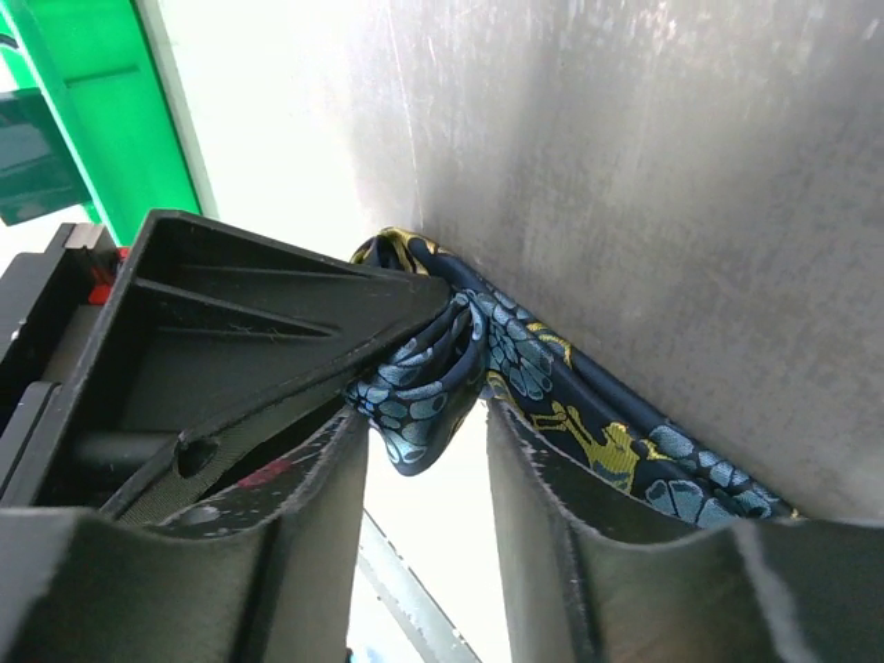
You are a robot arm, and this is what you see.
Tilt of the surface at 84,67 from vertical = 10 deg
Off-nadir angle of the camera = 62 deg
